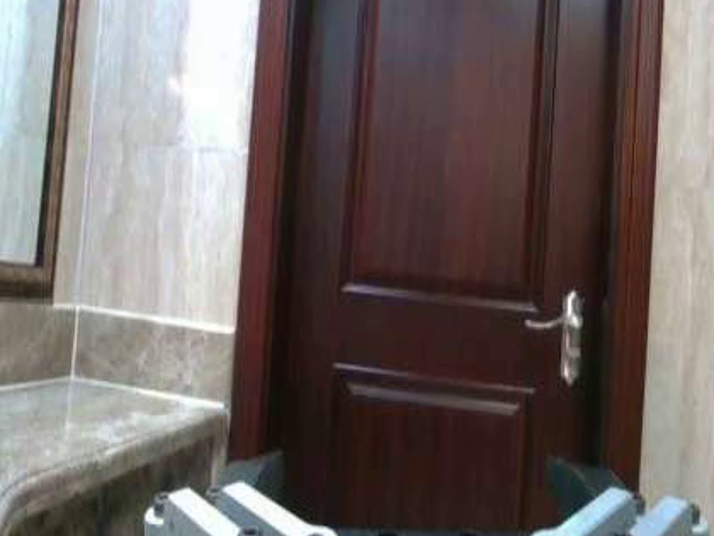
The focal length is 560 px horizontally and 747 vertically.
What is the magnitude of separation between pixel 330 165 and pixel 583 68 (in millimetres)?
592

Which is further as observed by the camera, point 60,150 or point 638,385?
point 60,150

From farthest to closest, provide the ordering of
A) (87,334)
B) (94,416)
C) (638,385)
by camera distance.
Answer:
(87,334)
(638,385)
(94,416)

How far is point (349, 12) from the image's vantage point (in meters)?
1.317

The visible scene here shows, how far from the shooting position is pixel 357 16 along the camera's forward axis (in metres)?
1.313

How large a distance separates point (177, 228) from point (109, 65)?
0.336 meters

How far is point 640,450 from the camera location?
102.3 cm

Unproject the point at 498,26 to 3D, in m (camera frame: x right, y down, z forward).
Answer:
(0.327, -0.414, 1.254)

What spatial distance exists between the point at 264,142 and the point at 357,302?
1.092 feet

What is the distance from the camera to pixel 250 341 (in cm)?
117.6

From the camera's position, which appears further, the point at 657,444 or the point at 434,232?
the point at 434,232

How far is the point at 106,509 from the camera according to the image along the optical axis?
0.838 m

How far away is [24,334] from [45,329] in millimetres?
54

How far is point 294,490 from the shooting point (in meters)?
1.252

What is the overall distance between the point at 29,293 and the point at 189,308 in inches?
11.82

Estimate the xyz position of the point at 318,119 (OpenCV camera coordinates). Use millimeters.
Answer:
(-85, -259, 1307)

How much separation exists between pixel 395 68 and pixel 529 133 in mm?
327

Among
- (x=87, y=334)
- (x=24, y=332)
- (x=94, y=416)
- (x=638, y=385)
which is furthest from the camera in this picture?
(x=87, y=334)

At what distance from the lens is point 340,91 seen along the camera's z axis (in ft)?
4.281

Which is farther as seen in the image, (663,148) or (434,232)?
(434,232)

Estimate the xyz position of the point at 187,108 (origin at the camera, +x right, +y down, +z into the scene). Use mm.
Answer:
(-374, -268, 1269)

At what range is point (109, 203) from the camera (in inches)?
50.39

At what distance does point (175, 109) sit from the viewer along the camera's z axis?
1273 millimetres
